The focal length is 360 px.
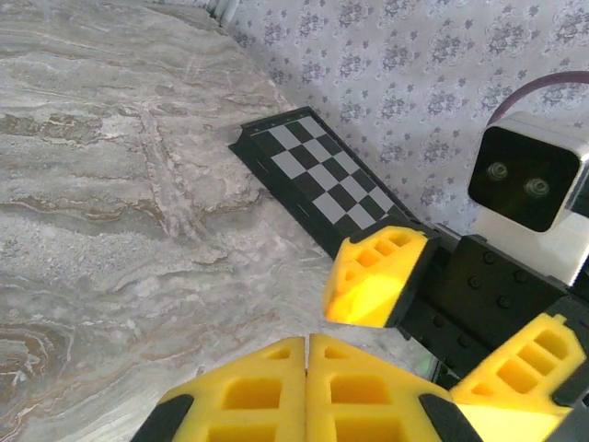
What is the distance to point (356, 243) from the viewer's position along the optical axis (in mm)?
174

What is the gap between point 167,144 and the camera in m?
0.445

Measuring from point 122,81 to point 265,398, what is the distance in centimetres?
50.0

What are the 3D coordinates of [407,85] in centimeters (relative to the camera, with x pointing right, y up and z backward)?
(19.5, 23.1, -61.1)

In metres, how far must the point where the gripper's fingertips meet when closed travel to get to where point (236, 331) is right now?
0.274

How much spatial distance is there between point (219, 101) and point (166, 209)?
24.5cm

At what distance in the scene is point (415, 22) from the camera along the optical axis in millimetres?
573

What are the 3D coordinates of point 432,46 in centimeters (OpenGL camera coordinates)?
(22.3, 27.9, -57.2)

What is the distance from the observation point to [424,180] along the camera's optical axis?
0.646 m

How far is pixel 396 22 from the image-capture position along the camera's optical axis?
1.930ft

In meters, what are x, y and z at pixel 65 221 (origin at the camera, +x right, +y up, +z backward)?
(-0.202, 0.000, -0.319)

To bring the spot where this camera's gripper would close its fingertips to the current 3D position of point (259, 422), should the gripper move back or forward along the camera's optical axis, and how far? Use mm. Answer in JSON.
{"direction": "back", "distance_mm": 36}

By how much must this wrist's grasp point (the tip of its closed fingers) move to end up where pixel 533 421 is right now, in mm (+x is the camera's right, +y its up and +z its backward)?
(71, -26, -15)

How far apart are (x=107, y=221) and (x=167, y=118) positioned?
7.46 inches

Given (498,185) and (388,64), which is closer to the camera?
(498,185)

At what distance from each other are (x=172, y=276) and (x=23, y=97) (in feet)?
0.799

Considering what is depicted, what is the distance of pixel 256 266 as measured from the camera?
409 millimetres

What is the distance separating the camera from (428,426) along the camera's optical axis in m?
0.054

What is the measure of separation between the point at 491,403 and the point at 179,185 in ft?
1.239

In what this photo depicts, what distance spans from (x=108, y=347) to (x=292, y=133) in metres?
0.365

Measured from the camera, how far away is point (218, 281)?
372mm

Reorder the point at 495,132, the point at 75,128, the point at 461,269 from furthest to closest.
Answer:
the point at 75,128, the point at 461,269, the point at 495,132

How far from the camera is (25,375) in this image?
24.3cm

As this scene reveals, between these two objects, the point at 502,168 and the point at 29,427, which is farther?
the point at 29,427

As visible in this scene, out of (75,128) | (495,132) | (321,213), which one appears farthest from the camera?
(321,213)

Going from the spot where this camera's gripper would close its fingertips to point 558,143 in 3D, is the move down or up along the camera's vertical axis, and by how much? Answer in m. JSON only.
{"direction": "up", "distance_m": 0.064}

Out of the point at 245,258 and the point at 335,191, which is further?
the point at 335,191
